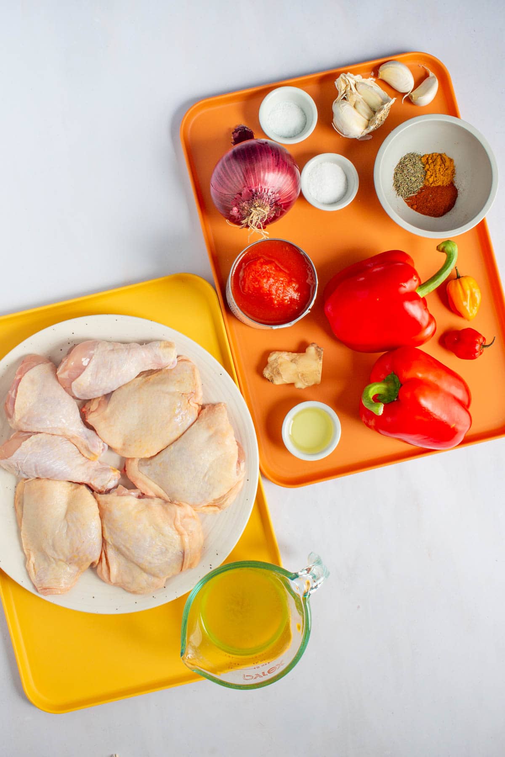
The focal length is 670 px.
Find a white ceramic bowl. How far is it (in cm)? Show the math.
Pixel: (466, 176)
Opposite edges: (399, 125), (481, 219)
Apparent size = sqrt((481 - 399)^2 + (219 - 125)^2) = 125 px
Actual size: about 10.7 cm
Distance = focal length * actual size / apparent size = 670 * 10.7 / 125 = 57.4 cm
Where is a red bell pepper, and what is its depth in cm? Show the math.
Pixel: (383, 301)
Opposite edges: (331, 327), (454, 263)
Apparent size = sqrt((454 - 331)^2 + (327 - 263)^2) = 139 px
Actual size: about 11.4 cm
Distance = focal length * actual size / apparent size = 670 * 11.4 / 139 = 54.9 cm
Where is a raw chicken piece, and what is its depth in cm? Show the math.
Pixel: (110, 366)
Opposite edges: (57, 378), (176, 350)
Apparent size = sqrt((176 - 57)^2 + (378 - 350)^2) = 122 px
Actual size: about 9.6 cm
Distance = focal length * actual size / apparent size = 670 * 9.6 / 122 = 52.7 cm
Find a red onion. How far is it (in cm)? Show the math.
Pixel: (255, 183)
Opposite edges: (228, 220), (282, 146)
Apparent size = sqrt((282 - 228)^2 + (220 - 146)^2) = 92 px
Actual size: about 7.3 cm
Distance = focal length * actual size / apparent size = 670 * 7.3 / 92 = 53.2 cm
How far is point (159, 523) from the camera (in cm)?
53.3
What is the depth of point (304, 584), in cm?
56.2
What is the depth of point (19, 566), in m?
0.539
